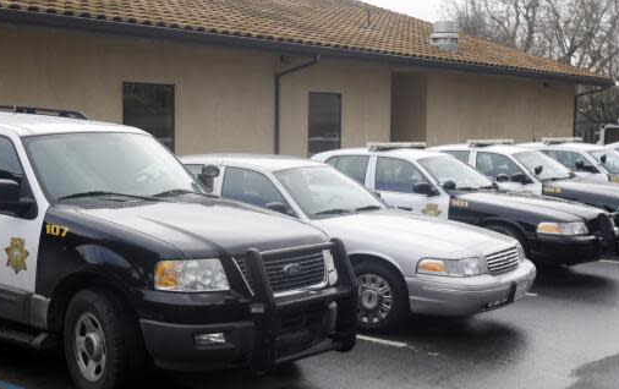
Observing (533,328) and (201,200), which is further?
(533,328)

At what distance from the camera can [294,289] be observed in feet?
19.4

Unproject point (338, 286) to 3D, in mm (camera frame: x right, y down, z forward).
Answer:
(195, 632, 6168)

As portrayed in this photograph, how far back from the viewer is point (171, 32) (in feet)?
43.2

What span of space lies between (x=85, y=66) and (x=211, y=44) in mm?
2123

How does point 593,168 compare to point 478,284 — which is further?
point 593,168

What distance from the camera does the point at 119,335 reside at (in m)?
5.54

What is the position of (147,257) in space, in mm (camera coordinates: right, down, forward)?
(-995, 386, 5470)

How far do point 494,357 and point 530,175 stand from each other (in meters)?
6.28

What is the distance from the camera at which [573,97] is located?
1095 inches

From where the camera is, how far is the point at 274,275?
5786 millimetres

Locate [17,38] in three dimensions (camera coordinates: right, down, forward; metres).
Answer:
(-3.96, -2.12, 12.06)

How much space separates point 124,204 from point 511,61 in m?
18.9

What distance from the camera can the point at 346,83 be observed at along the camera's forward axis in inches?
720

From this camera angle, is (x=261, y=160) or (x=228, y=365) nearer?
(x=228, y=365)

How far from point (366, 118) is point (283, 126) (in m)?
2.76

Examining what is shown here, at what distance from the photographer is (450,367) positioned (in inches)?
281

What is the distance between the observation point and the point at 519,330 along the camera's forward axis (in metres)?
8.50

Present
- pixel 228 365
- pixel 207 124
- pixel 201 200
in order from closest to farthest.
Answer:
1. pixel 228 365
2. pixel 201 200
3. pixel 207 124

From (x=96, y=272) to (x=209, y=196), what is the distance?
60.1 inches

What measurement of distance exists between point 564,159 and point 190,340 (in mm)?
12602

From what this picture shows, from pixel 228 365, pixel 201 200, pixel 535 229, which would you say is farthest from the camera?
pixel 535 229

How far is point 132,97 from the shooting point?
13.7 metres
